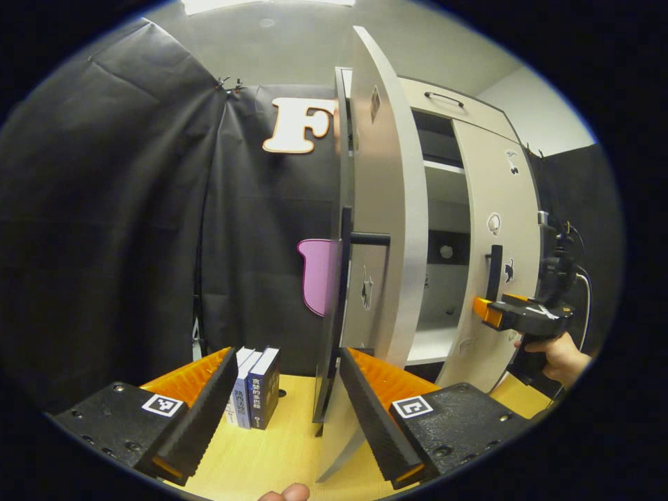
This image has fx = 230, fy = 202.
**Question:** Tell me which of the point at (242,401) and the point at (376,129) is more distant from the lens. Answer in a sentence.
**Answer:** Comparing the point at (376,129) and the point at (242,401), the more distant object is the point at (242,401).

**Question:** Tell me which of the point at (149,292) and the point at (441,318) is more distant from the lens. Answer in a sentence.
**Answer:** Comparing the point at (441,318) and the point at (149,292), the more distant object is the point at (441,318).

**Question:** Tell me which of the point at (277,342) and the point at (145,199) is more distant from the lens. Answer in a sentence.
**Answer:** Comparing the point at (145,199) and the point at (277,342), the more distant object is the point at (277,342).

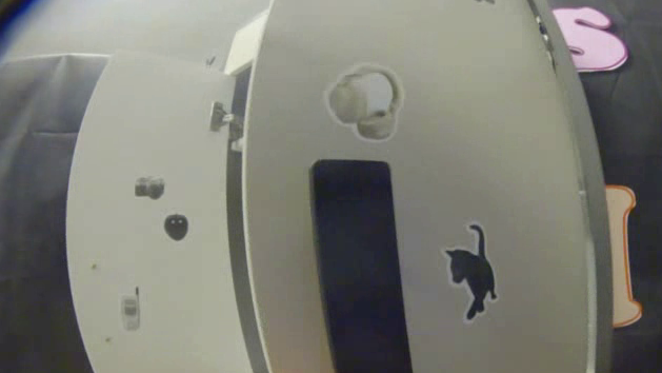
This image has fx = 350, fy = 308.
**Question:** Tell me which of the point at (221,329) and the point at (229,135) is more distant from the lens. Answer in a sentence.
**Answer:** Comparing the point at (229,135) and the point at (221,329), the more distant object is the point at (229,135).

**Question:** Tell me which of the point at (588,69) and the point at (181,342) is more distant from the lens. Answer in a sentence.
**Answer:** Comparing the point at (181,342) and the point at (588,69), the more distant object is the point at (588,69).

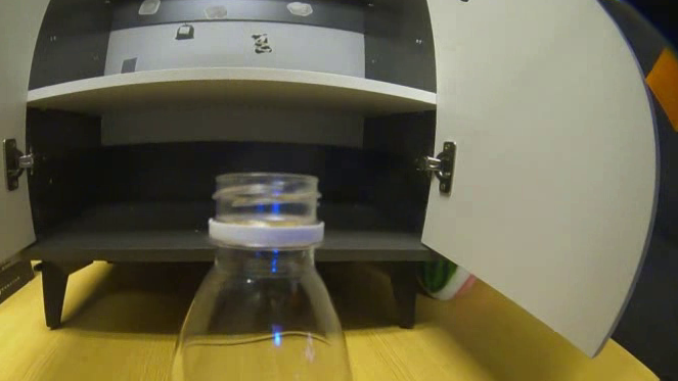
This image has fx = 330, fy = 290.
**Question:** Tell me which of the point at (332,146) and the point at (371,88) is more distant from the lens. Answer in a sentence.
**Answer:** Comparing the point at (371,88) and the point at (332,146), the more distant object is the point at (332,146).

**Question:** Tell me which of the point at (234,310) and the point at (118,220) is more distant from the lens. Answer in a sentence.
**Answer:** Comparing the point at (118,220) and the point at (234,310), the more distant object is the point at (118,220).

